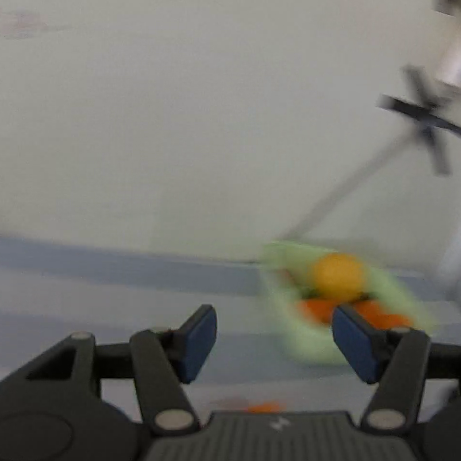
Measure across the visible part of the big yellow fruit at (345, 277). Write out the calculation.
True size ≈ 6.4 cm
Endpoints: (312, 277), (365, 277)
Size in pixels = 365 − 312 = 53 px
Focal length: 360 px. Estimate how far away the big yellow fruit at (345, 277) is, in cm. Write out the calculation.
Depth = focal length × true size / size in pixels = 360 × 6.4 / 53 = 43.5 cm
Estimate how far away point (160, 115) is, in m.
0.324
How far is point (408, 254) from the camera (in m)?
0.613
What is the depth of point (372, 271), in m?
0.466
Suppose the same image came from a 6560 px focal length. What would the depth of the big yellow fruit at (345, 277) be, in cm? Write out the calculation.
Depth = focal length × true size / size in pixels = 6560 × 6.4 / 53 = 792.2 cm
